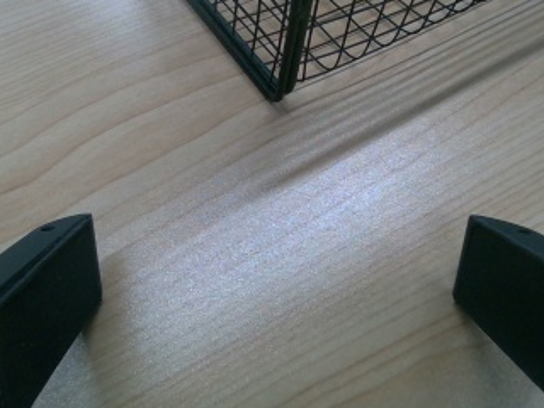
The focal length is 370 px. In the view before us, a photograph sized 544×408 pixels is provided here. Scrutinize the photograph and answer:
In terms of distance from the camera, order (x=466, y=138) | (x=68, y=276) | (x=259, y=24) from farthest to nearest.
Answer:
(x=259, y=24) → (x=466, y=138) → (x=68, y=276)

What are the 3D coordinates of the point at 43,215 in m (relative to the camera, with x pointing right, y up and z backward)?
(-0.071, -0.003, -0.109)

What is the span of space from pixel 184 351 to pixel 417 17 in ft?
0.50

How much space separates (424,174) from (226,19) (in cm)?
9.9

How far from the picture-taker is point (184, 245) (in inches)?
4.22

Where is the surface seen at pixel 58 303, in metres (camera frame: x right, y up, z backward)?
(-0.041, -0.019, -0.068)

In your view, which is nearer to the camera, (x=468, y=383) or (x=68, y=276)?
(x=68, y=276)

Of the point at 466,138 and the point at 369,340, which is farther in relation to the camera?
the point at 466,138

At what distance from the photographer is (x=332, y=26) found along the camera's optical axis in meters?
0.15

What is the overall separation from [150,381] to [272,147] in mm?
78

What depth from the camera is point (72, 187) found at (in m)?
0.11

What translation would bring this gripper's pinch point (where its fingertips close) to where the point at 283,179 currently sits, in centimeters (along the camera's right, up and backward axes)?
(0.2, 1.5, -0.5)

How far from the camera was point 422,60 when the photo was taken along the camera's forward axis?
144 mm

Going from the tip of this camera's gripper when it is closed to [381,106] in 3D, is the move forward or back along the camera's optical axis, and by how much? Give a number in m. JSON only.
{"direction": "forward", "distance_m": 0.020}

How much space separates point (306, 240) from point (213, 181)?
0.115ft

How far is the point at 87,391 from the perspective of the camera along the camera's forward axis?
0.09 m

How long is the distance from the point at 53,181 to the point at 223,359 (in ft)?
0.26

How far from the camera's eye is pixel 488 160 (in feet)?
0.41

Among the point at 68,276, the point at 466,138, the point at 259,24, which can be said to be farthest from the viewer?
the point at 259,24

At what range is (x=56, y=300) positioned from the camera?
6.7cm

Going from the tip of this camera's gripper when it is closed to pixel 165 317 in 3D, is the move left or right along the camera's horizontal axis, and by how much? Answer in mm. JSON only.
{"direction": "left", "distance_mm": 30}

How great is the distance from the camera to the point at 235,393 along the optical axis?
9.1 cm

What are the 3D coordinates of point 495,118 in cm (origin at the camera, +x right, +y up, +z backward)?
(7.7, 3.0, -13.3)

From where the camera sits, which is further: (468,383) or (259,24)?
(259,24)

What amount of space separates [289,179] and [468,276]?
5.6 cm

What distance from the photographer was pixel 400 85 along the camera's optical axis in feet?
0.45

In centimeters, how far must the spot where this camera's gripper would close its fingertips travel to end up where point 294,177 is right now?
1.8
